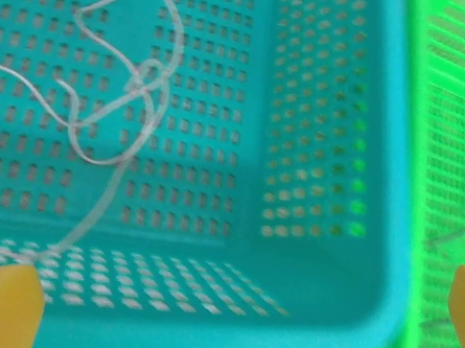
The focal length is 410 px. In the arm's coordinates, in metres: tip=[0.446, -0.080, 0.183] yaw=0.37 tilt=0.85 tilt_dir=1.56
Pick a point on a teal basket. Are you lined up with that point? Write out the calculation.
Teal basket: pixel (247, 249)
Going straight down, the gripper lands at: (159, 281)
Offset right in the image ≈ 0.065 m
Offset up in the image ≈ 0.018 m
Image right, in the arm's axes = (cos(yaw), sin(yaw)) = (cos(0.37), sin(0.37)) = (0.932, 0.362)
Image up, in the arm's axes = (-sin(yaw), cos(yaw)) = (-0.362, 0.932)
Move = offset right · image right + offset up · image up = 0.065 · (0.932, 0.362) + 0.018 · (-0.362, 0.932) = (0.054, 0.040) m
Goal = tip + move = (0.446, -0.080) + (0.054, 0.040) = (0.500, -0.040) m
Length of the move = √(0.054² + 0.040²) = 0.067 m
Lined up (within 0.02 m)? 0.067 ≥ 0.02, so no
